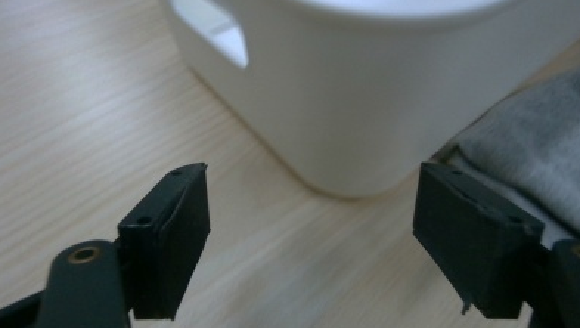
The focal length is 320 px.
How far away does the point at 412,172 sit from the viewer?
0.155 m

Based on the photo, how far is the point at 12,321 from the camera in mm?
58

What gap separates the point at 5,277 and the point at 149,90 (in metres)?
0.121

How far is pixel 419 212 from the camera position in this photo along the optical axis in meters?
0.097

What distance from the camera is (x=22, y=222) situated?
14.8 centimetres

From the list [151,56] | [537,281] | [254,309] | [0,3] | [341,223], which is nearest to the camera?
[537,281]

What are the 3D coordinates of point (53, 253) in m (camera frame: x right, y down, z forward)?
(-0.104, 0.039, 0.138)

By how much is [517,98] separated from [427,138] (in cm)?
7.4

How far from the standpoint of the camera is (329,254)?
135mm

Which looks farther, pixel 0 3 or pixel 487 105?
pixel 0 3

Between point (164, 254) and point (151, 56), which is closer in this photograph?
point (164, 254)

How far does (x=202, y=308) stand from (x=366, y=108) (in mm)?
97

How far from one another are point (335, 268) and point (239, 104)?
0.301 feet

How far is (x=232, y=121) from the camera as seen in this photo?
0.182m

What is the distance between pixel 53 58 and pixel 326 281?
0.803 ft

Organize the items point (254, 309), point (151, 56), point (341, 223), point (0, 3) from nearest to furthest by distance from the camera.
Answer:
point (254, 309) < point (341, 223) < point (151, 56) < point (0, 3)

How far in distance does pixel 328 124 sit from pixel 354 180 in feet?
0.121

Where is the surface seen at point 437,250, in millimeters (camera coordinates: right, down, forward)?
(41, 24, 89)

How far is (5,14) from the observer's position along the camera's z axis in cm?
26.9

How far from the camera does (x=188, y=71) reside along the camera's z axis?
0.691ft

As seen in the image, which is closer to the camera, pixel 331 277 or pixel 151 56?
pixel 331 277

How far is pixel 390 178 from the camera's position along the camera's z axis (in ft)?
0.469

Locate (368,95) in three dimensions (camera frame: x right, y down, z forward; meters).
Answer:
(0.024, -0.021, 0.097)
